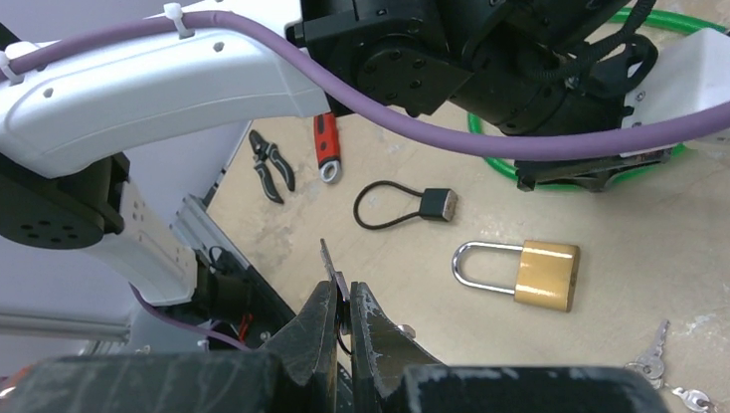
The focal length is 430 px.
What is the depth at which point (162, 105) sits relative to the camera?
0.23 metres

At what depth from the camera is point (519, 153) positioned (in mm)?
163

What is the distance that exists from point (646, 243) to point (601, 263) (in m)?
0.04

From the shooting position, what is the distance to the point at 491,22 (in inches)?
8.07

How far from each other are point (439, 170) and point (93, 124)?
1.143 ft

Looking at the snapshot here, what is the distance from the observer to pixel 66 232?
11.41 inches

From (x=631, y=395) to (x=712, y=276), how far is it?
1.212 ft

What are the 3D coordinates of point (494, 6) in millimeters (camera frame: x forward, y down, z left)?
(201, -91, -59)

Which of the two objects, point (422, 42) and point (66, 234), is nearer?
point (422, 42)

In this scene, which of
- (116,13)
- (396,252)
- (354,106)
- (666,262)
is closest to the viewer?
(354,106)

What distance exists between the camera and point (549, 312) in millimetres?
377

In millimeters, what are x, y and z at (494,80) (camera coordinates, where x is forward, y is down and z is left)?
(238, -68, -70)

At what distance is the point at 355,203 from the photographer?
55.0cm

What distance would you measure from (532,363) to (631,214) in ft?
0.49

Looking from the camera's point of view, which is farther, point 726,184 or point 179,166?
point 179,166

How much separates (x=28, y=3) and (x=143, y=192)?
0.32m

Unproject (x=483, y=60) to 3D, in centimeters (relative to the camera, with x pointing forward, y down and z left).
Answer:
(22.7, -7.5, -6.1)

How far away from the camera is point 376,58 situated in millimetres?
199

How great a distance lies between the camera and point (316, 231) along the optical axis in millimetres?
585

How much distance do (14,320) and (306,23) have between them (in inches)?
30.68

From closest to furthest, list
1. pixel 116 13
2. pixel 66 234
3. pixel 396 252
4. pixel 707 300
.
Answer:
pixel 66 234 < pixel 707 300 < pixel 396 252 < pixel 116 13

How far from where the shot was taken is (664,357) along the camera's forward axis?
31.9 cm

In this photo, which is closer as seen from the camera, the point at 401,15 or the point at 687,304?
the point at 401,15
